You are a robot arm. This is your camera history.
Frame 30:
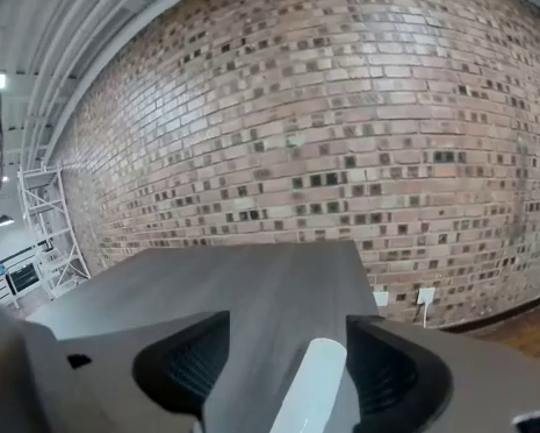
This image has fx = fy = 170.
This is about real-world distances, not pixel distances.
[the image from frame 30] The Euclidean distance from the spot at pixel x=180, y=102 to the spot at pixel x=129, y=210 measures 88.5 cm.
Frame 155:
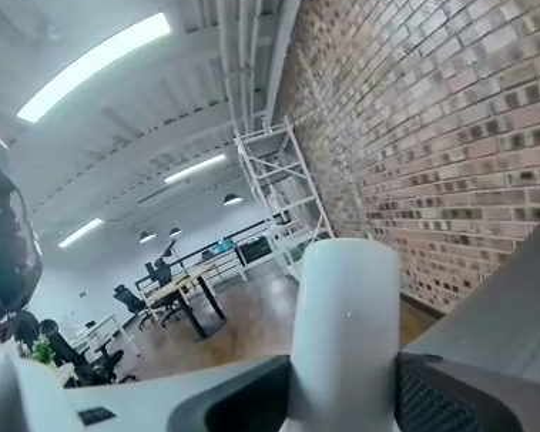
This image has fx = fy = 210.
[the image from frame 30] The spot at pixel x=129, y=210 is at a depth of 115.1 cm.
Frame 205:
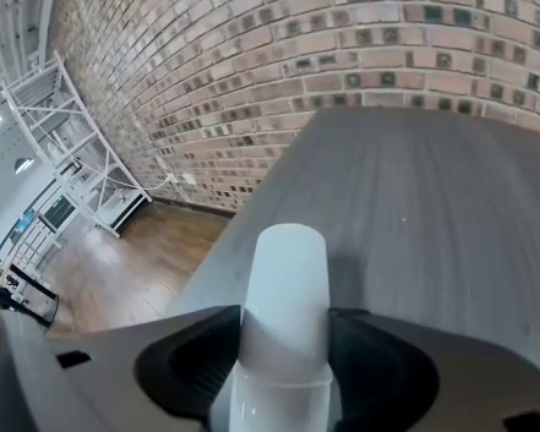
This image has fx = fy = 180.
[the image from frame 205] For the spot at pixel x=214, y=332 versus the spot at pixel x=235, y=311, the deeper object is the spot at pixel x=235, y=311.
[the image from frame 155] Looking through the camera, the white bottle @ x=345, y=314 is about 7.9 cm away.
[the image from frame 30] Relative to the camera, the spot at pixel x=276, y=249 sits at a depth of 67.1 cm.
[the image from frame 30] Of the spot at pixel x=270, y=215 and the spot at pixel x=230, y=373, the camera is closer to the spot at pixel x=230, y=373.
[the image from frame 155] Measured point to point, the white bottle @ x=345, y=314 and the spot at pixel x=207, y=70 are 331.5 cm apart.
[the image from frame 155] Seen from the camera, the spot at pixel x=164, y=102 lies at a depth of 291.6 cm.
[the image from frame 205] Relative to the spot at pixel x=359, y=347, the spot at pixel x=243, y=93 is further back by 56.2 cm.
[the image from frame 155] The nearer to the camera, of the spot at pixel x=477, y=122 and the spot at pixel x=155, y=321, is the spot at pixel x=477, y=122.
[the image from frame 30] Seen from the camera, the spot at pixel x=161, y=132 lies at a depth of 88.9 cm.
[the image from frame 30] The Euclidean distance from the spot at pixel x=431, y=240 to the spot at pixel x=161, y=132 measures 150.9 cm.
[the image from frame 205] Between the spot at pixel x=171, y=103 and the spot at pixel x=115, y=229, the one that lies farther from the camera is the spot at pixel x=115, y=229.
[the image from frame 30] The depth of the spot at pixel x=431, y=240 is 59.3 cm.
